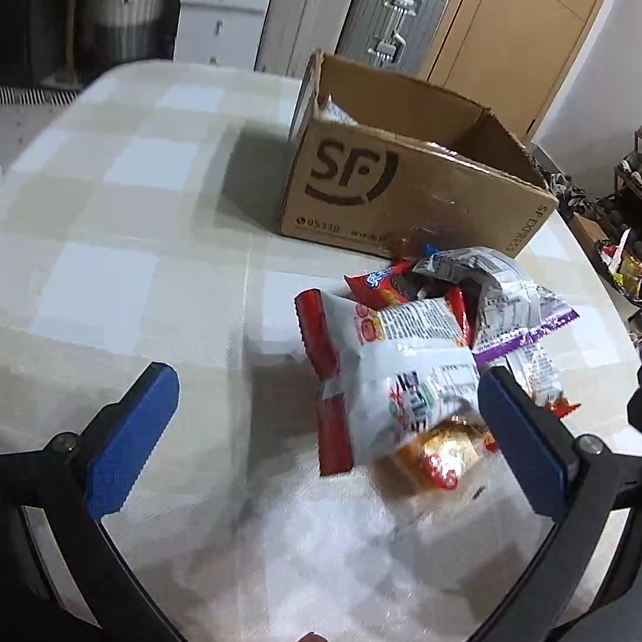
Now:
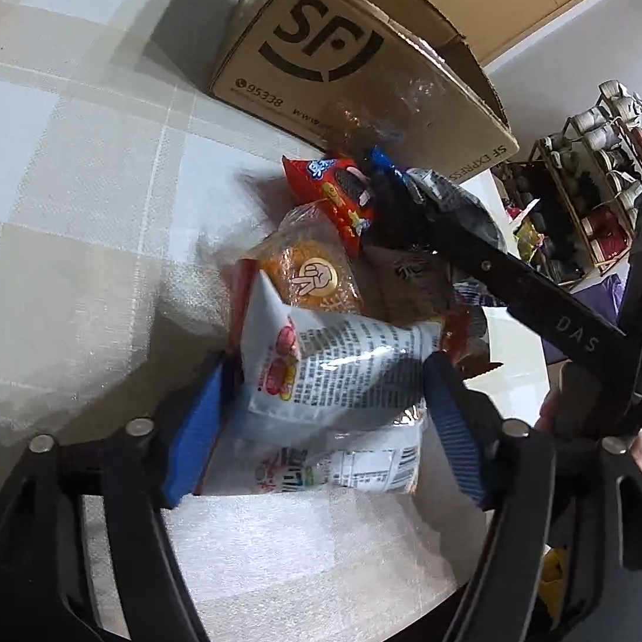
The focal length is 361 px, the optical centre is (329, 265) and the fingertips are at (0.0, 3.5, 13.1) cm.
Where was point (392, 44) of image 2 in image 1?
[406, 156]
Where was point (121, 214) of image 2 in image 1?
[222, 341]
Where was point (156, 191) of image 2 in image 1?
[248, 320]
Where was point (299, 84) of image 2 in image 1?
[346, 210]
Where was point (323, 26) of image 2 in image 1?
[346, 160]
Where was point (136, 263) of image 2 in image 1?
[239, 376]
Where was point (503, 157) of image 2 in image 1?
[549, 214]
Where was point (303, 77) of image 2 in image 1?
[347, 204]
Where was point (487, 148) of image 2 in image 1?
[529, 212]
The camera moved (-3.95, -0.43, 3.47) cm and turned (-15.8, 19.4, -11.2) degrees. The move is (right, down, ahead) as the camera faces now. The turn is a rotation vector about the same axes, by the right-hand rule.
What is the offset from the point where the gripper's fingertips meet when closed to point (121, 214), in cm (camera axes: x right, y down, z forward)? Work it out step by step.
Same point in image 1: (222, 341)
Lens distortion: too large to triangulate
Depth by eye ≈ 14.5 cm
Right of the camera ≈ -9.5 cm
Down from the camera ≈ -2.3 cm
Offset = (right, down, depth) − fingertips = (-9.5, -2.3, 14.5) − (0.0, 3.5, 13.1) = (-9.5, -5.8, 1.4) cm
Between the fingers? no
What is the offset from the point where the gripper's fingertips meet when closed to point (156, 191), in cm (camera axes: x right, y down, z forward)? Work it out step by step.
Same point in image 1: (248, 320)
Lens distortion: too large to triangulate
Depth by eye ≈ 16.1 cm
Right of the camera ≈ -8.5 cm
Down from the camera ≈ -3.7 cm
Offset = (right, down, depth) − fingertips = (-8.5, -3.7, 16.1) − (0.0, 3.5, 13.1) = (-8.5, -7.2, 3.0) cm
Between the fingers? no
